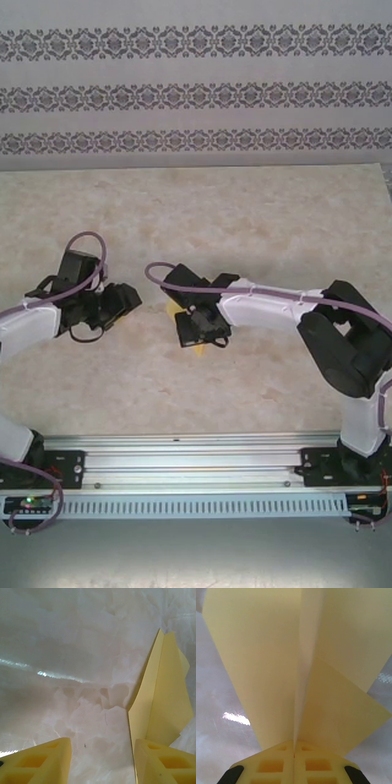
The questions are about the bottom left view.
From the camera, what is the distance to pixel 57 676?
0.389 ft

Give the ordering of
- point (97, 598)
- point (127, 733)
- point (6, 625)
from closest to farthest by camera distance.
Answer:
point (6, 625), point (97, 598), point (127, 733)

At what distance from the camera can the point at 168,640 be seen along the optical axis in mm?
194

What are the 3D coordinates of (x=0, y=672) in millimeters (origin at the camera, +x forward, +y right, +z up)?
(96, -58, 8)

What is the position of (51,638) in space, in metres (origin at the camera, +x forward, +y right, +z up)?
(0.110, -0.032, 0.032)

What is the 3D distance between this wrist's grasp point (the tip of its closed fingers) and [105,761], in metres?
0.091

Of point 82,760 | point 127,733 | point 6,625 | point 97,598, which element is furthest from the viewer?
point 127,733

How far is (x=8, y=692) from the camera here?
0.101 m

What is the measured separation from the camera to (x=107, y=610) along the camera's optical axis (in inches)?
5.25

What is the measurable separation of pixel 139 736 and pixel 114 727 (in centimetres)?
5.3

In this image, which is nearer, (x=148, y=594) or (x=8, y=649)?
(x=8, y=649)

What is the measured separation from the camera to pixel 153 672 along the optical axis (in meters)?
0.192

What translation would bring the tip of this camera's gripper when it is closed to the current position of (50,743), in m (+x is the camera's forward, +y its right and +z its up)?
(-0.011, -0.027, 0.006)

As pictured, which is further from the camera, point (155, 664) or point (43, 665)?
point (155, 664)

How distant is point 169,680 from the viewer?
0.195 metres

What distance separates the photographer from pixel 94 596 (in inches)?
4.86

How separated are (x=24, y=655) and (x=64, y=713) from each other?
0.053 m

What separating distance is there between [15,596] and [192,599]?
8.82 inches

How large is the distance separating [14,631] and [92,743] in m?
0.114

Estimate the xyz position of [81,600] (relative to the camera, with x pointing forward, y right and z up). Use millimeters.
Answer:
(118, -12, 62)

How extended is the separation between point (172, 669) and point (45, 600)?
15.9 centimetres

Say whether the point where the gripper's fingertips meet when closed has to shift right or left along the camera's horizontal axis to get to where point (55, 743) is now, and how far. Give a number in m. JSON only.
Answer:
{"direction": "left", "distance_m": 0.025}

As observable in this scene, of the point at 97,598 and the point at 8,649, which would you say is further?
the point at 97,598

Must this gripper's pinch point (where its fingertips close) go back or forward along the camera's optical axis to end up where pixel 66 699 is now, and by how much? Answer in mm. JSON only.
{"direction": "forward", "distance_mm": 34}

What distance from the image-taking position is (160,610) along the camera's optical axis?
177 mm

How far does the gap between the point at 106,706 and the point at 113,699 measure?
11 millimetres

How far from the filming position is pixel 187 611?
21.3 cm
